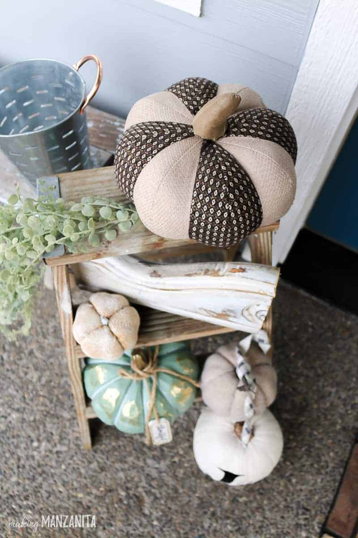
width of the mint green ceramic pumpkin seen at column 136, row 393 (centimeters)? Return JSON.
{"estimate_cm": 22.6}
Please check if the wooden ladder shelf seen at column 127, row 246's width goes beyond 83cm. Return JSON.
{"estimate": false}
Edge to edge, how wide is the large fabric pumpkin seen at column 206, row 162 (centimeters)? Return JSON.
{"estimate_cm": 27.8}
